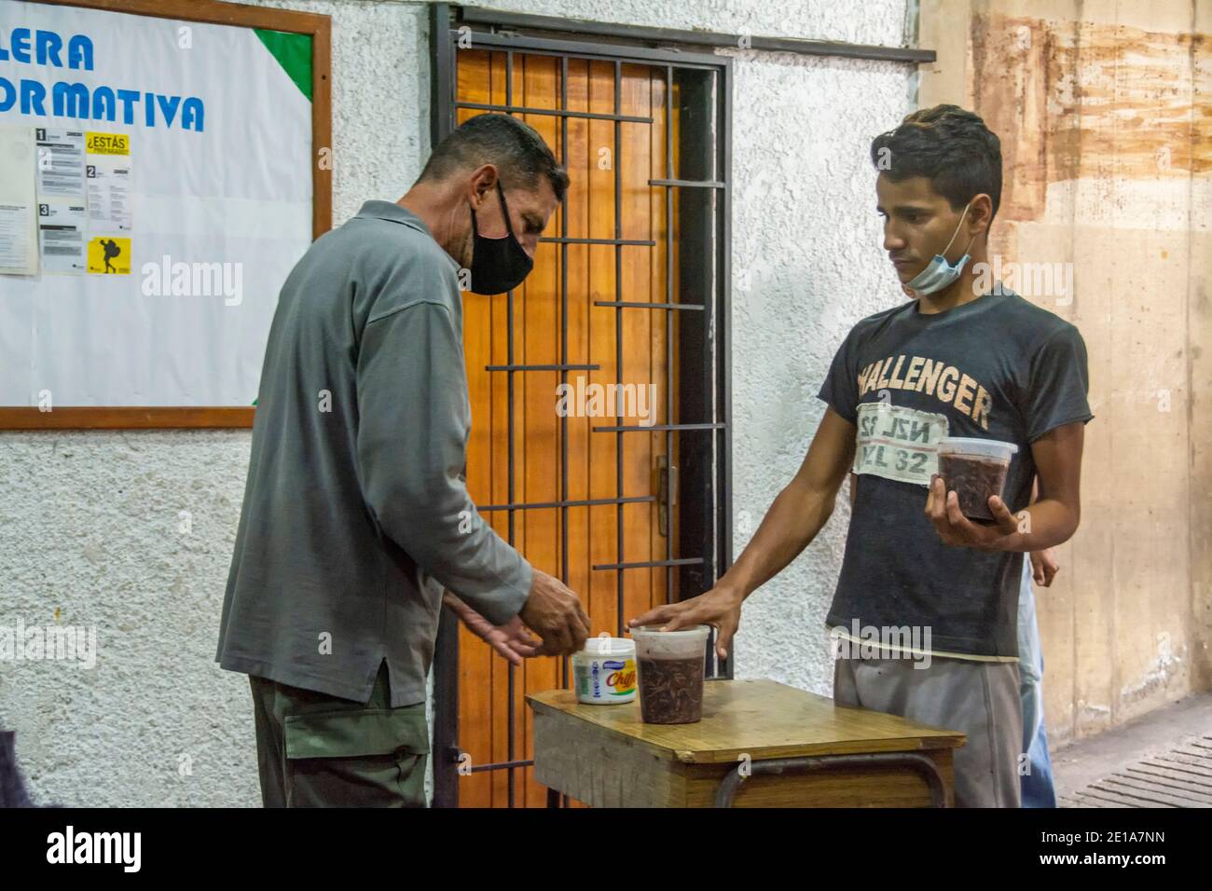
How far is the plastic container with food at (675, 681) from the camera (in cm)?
257.2
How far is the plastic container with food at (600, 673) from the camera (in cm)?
274.0
